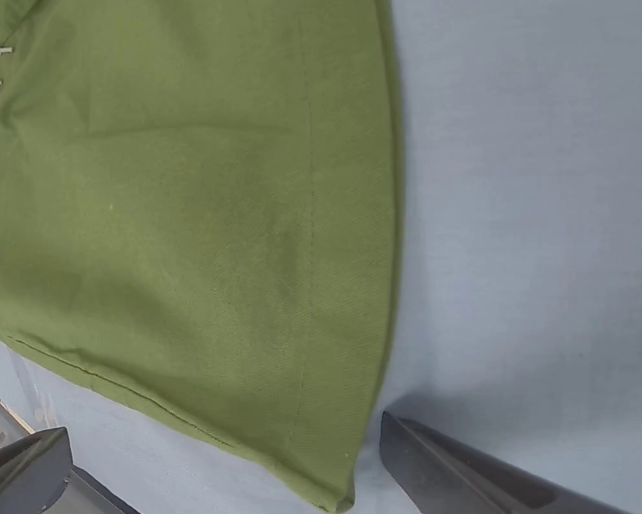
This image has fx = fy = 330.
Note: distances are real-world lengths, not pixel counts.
As the crow flies, the spot at pixel (30, 152) to the spot at pixel (209, 363) is 16.5 centimeters.
The camera is separated from the spot at pixel (209, 363) by 10.4 centimeters.
The real-world distance between the spot at pixel (258, 19) and the spot at pixel (439, 169) is approximately 7.0 centimeters.
